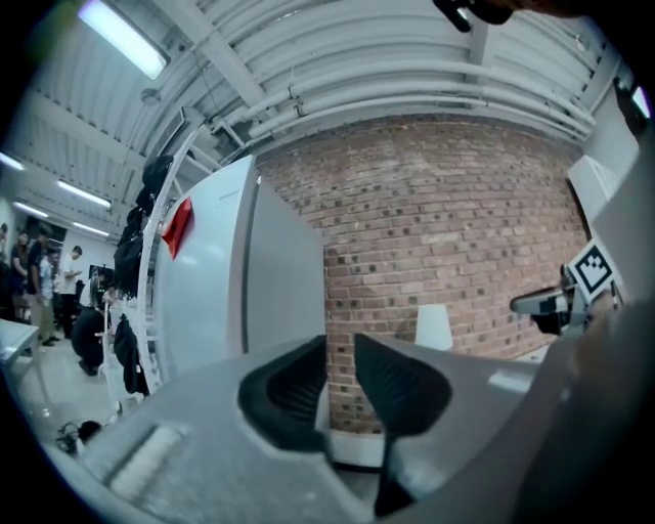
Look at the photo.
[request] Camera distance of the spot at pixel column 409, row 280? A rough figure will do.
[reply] 71 cm
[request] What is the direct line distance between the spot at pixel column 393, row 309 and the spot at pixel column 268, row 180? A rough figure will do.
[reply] 131 cm
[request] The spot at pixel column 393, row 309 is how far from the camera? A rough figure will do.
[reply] 70 cm
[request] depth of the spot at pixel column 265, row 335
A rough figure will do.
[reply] 33 cm
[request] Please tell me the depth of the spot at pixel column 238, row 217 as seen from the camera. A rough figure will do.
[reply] 28 cm
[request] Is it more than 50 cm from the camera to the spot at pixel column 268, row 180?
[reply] Yes
